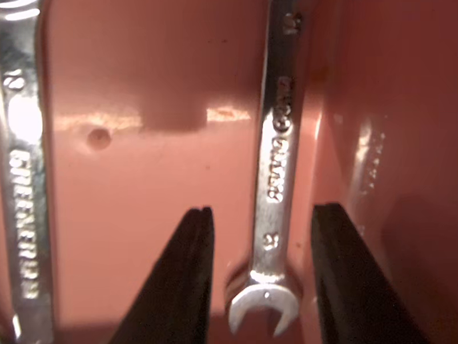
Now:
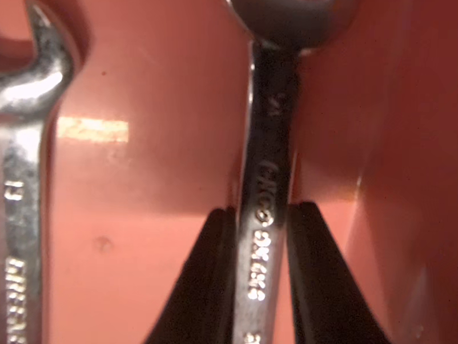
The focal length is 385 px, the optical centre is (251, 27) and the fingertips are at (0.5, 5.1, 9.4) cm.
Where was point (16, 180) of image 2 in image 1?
[15, 71]
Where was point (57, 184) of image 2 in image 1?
[55, 79]
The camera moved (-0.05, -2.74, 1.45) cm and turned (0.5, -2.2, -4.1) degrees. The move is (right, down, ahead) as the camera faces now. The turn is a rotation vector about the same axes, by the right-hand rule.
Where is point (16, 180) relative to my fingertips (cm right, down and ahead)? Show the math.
Same point in image 1: (15, 71)
Lens distortion: small
Without the rotation = (15, 71) rotated by (-0.5, 2.2, 4.1) degrees = (32, 57)
Shift in y = 57 - 180 = -123 px
Pixels from centre = 57 - 27 = 30 px
Depth = (focal length * move down - pixels from centre * move ahead) / shift = (385 * (-2.74) - 30 * 1.45) / (-123) = (-1054.9 - 43.5) / (-123) = -1098.4 / (-123) = 8.9 cm
Right of the camera ~ -5.4 cm
Down from the camera ~ 3.3 cm
Offset = (right, down, depth) - fingertips = (-5.4, 3.3, 8.9) - (0.5, 5.1, 9.4) = (-5.9, -1.8, -0.5) cm
Between the fingers? no
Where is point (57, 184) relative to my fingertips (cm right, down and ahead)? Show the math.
Same point in image 1: (55, 79)
Lens distortion: small
Without the rotation = (55, 79) rotated by (-0.5, 2.2, 4.1) degrees = (70, 68)
Shift in y = 68 - 184 = -116 px
Pixels from centre = 68 - 27 = 41 px
Depth = (focal length * move down - pixels from centre * move ahead) / shift = (385 * (-2.74) - 41 * 1.45) / (-116) = (-1054.9 - 59.45) / (-116) = -1114.35 / (-116) = 9.6 cm
Right of the camera ~ -4.8 cm
Down from the camera ~ 3.7 cm
Offset = (right, down, depth) - fingertips = (-4.8, 3.7, 9.6) - (0.5, 5.1, 9.4) = (-5.3, -1.4, 0.2) cm
Between the fingers? no
